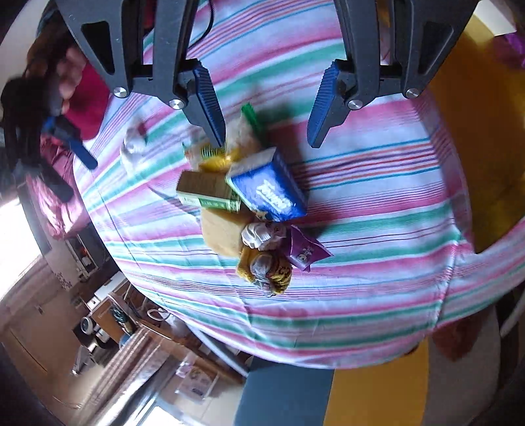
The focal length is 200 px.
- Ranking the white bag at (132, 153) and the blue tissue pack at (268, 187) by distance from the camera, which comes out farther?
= white bag
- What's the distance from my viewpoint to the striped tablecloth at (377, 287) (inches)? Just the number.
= 9.0
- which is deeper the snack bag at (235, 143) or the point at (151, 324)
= point at (151, 324)
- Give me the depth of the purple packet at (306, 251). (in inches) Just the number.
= 8.1
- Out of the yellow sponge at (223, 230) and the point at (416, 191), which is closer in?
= point at (416, 191)
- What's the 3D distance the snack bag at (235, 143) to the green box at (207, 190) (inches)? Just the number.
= 2.2
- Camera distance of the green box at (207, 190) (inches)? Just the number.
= 7.9
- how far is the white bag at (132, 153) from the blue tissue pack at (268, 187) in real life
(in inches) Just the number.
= 8.5
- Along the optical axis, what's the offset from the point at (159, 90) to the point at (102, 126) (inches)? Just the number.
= 8.5
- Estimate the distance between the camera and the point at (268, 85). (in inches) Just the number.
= 6.8
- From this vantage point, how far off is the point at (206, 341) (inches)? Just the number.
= 22.3
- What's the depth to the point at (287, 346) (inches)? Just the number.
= 11.3
